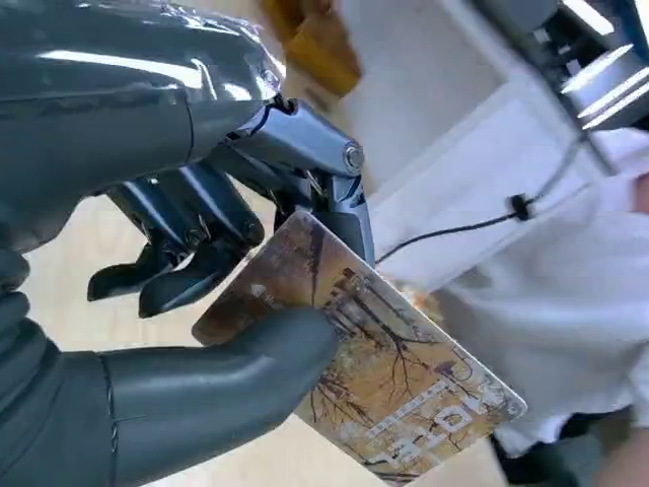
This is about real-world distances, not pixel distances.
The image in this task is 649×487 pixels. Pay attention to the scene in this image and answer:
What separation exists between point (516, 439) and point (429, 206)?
56.0cm

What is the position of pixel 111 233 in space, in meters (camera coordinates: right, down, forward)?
(-0.137, -0.006, 0.280)

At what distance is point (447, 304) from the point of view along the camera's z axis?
2.402 feet

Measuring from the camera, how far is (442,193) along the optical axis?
16.25 inches

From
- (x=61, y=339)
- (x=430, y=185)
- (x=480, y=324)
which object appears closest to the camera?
(x=61, y=339)

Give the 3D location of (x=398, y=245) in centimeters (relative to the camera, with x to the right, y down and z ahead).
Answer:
(7.9, 0.2, 46.3)

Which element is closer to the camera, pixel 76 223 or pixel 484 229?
pixel 76 223

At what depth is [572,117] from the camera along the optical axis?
1.246ft

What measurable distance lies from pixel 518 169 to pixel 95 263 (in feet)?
1.19

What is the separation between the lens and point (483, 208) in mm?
442

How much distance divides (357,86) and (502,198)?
409 mm

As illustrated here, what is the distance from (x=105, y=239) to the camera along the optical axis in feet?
0.90

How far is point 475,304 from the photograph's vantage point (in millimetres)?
689

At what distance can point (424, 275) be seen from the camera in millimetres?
524

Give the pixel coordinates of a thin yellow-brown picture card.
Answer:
[369, 366]

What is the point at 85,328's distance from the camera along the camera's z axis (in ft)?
0.77

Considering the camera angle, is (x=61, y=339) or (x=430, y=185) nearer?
(x=61, y=339)

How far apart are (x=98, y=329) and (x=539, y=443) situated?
797 mm
